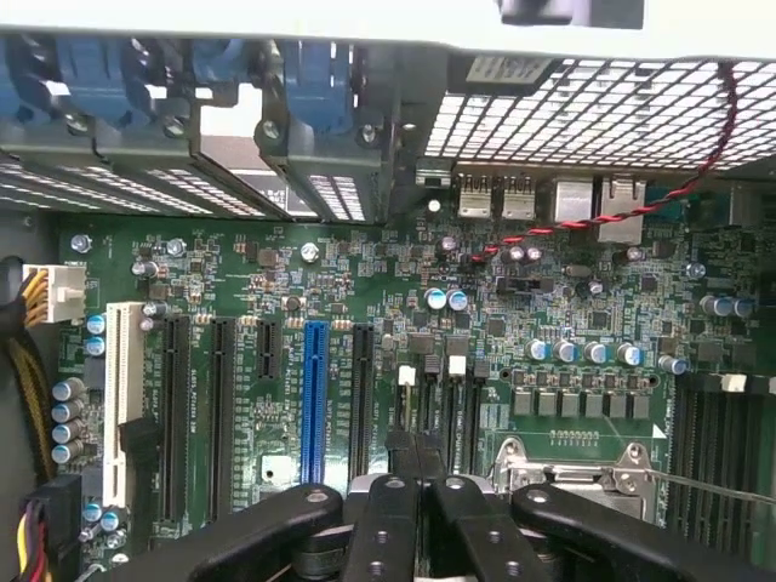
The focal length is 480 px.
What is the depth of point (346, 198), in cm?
14.4
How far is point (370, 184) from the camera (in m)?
0.123
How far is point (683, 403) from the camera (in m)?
0.209
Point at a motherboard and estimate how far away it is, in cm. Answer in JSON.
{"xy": [286, 344], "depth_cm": 21.1}
